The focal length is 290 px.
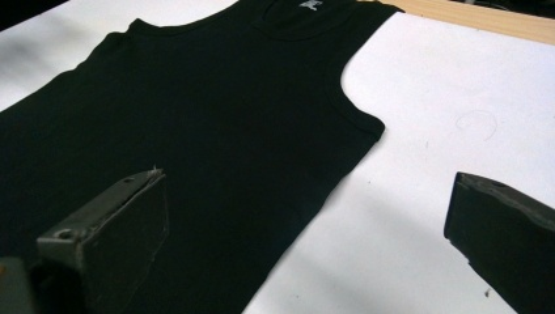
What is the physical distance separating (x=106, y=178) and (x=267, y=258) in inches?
6.25

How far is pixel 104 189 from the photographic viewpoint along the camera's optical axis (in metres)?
0.237

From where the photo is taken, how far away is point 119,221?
65 mm

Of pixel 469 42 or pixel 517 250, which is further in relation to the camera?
pixel 469 42

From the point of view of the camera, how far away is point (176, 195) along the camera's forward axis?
0.223m

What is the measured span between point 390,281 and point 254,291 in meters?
0.084

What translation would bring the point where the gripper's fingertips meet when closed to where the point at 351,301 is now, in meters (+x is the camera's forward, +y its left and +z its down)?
(0.056, -0.035, 0.080)

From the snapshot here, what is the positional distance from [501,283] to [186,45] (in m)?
0.375

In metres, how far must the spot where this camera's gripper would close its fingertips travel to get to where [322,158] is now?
0.122

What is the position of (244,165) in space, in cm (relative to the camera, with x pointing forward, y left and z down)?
(23.5, 2.7, 0.7)

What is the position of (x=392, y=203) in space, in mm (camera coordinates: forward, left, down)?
(203, -82, 33)

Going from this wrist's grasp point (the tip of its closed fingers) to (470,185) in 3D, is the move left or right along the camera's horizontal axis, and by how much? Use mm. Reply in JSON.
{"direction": "right", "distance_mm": 48}

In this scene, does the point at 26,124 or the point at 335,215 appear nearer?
the point at 335,215

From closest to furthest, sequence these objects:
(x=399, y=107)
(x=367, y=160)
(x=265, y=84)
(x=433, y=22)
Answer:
(x=367, y=160) → (x=399, y=107) → (x=265, y=84) → (x=433, y=22)

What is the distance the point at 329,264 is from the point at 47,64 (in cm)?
43.8

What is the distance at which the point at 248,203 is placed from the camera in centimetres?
21.3

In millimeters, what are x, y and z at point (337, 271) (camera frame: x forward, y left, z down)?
(180, -38, 73)

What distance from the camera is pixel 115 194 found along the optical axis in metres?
0.073

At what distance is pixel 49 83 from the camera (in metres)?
0.346

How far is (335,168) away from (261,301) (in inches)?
4.34

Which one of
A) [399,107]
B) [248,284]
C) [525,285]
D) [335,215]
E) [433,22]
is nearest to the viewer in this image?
[525,285]

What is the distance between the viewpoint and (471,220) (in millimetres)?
83

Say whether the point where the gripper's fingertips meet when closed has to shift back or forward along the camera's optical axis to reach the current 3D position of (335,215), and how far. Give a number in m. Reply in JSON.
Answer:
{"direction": "forward", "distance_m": 0.091}

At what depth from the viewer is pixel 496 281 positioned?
76 millimetres

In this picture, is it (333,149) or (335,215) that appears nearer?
(335,215)

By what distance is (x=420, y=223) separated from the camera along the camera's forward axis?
0.192 metres

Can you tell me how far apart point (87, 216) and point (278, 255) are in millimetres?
144
